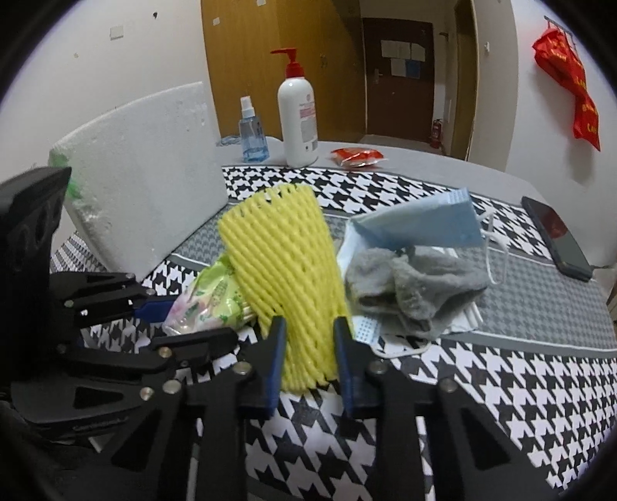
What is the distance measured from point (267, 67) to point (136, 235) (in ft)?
4.738

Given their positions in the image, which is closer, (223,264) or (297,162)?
(223,264)

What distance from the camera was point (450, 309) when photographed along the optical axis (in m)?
0.133

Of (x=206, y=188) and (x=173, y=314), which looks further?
(x=206, y=188)

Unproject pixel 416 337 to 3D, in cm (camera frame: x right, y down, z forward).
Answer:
(6.9, 4.8, 13.5)

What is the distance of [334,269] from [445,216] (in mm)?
76

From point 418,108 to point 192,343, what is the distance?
390.0 centimetres

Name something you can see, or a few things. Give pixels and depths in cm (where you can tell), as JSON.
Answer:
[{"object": "worktop", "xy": [501, 370]}, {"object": "blue face mask", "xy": [424, 224], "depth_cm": 13.8}, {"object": "grey sock", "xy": [415, 287], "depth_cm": 11.1}, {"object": "white foam block", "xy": [147, 174], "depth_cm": 16.9}, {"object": "yellow foam net", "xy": [284, 266]}, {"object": "pump bottle", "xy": [298, 112], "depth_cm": 29.3}]

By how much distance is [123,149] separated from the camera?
0.450ft

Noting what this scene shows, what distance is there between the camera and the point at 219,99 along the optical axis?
1.293 meters

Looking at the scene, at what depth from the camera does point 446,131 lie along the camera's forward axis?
236.0 cm

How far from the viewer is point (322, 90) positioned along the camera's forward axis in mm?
1596

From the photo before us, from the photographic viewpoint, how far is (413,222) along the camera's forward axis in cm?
14.1

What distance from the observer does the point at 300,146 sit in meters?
0.330

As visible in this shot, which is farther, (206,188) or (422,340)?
(206,188)

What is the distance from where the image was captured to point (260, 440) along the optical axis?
98 millimetres

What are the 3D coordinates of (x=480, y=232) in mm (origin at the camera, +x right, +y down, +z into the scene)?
(104, -18, 115)

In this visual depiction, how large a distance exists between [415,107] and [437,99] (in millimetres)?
402
